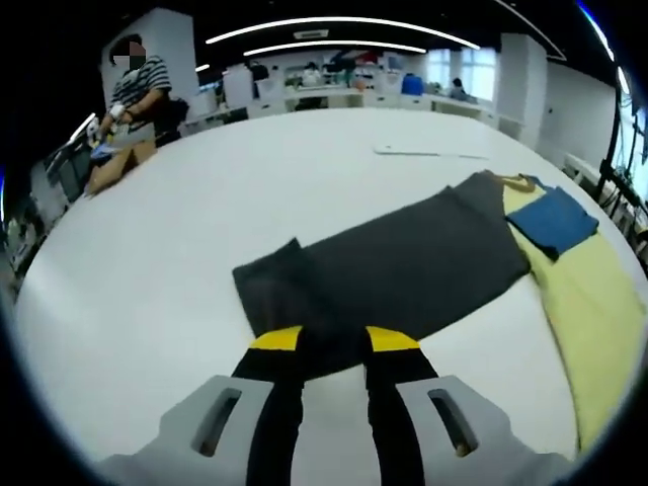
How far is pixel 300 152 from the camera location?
37.6 centimetres

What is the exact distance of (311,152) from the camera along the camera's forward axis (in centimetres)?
37.2

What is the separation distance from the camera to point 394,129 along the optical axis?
19.55 inches

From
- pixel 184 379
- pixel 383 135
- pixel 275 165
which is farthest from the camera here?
pixel 383 135

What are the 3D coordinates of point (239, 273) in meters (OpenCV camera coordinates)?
(-0.075, 0.027, 0.159)

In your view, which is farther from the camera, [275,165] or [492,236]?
[275,165]

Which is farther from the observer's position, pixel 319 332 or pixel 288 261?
pixel 288 261

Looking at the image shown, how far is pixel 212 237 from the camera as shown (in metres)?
0.203

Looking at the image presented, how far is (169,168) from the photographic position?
44.8 cm

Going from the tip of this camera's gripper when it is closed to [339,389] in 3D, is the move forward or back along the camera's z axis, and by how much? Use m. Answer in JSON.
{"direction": "back", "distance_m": 0.027}

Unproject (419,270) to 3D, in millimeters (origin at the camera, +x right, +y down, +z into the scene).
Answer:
(68, 24, 157)

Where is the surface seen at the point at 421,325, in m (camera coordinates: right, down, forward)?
(0.057, 0.056, 0.123)

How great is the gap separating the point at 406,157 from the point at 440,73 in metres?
5.635

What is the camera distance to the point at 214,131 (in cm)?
76.7

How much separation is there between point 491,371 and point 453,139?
1.778 feet

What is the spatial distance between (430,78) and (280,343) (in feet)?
19.878

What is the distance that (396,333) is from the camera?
97mm

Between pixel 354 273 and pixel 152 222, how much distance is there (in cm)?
30.9

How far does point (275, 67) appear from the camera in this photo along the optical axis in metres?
3.987

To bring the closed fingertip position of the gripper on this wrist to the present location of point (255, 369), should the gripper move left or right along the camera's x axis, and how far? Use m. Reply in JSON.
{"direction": "left", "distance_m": 0.027}

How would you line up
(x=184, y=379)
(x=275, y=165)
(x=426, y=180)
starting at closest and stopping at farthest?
(x=184, y=379) → (x=426, y=180) → (x=275, y=165)

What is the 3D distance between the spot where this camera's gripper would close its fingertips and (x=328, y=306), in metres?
0.016

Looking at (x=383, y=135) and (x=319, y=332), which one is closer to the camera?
(x=319, y=332)

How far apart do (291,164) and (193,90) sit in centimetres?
299.4

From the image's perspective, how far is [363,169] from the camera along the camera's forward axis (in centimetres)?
29.9

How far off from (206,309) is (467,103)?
316.8 centimetres

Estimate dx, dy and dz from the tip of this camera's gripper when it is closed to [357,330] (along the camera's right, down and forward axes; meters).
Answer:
(0.018, 0.006, 0.000)
